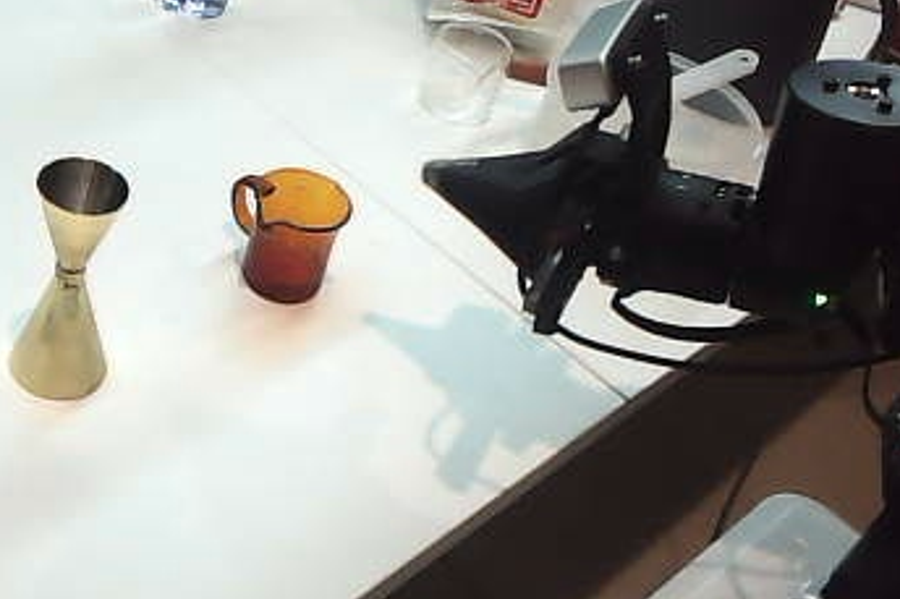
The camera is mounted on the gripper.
Do you know how wide the amber cup @ x=291, y=210 is?
A. 2.2 cm B. 5.6 cm C. 3.5 cm
B
What's your best estimate of how long the amber cup @ x=291, y=210 is?
A. 13.5 cm B. 8.0 cm C. 4.8 cm D. 2.8 cm
B
What's the z-distance of the jigger @ x=58, y=359 from the camera?
A. 29.5 cm B. 61.8 cm
B
What's the range from the camera to the amber cup @ x=291, y=210?
A. 17.2 cm B. 8.6 cm C. 69.4 cm D. 34.6 cm
C
